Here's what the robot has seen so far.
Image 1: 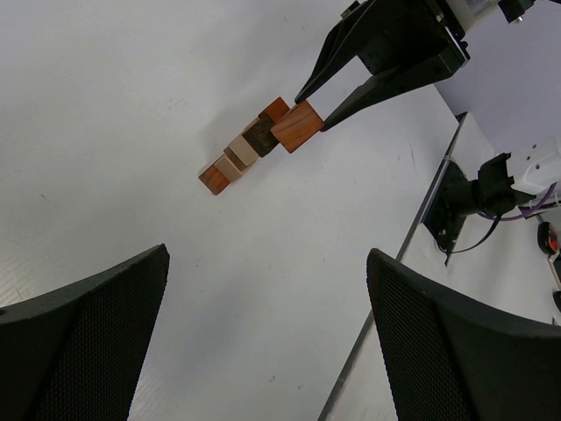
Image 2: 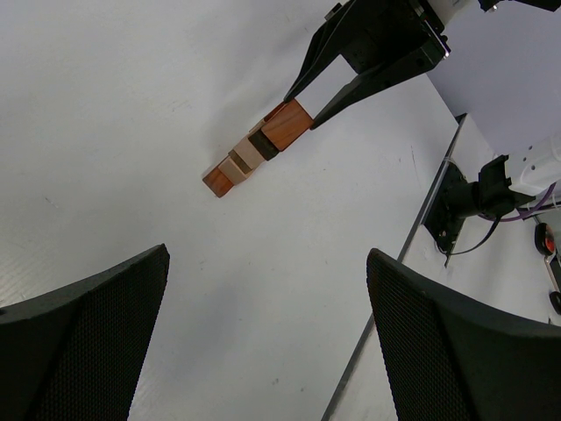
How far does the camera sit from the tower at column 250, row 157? 13.7 inches.
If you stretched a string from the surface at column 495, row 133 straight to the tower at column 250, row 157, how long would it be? 29.3 inches.
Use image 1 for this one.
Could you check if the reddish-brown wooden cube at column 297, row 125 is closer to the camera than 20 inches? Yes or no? Yes.
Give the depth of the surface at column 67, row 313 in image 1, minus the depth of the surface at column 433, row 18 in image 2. -6.9 inches.
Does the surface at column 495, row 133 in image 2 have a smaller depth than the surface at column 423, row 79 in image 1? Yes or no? No.
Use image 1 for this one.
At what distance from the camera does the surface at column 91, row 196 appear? 13.0 inches.
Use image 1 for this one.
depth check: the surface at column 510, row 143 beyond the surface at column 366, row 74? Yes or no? Yes.
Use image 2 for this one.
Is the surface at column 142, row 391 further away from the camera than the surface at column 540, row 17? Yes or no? No.
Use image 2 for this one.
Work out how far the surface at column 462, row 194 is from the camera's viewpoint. 25.0 inches.
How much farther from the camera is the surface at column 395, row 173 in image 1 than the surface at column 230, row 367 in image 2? 9.6 inches.
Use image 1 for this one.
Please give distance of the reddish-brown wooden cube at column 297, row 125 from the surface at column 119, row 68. 8.6 inches.
